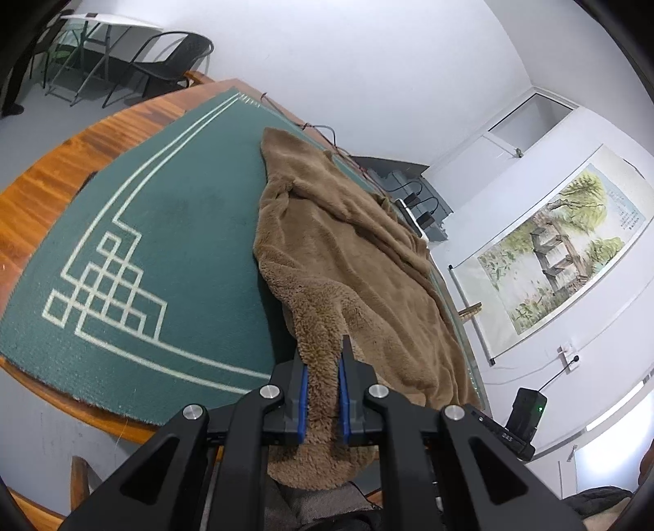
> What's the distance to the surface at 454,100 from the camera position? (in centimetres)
About 175.1 centimetres.
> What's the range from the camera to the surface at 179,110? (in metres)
About 0.275 metres.
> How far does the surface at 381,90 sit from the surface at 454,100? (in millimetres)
About 786 millimetres.
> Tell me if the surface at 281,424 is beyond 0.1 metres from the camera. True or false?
False.
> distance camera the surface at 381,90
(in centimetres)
About 171.4 centimetres.
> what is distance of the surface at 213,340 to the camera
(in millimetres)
About 144 millimetres.
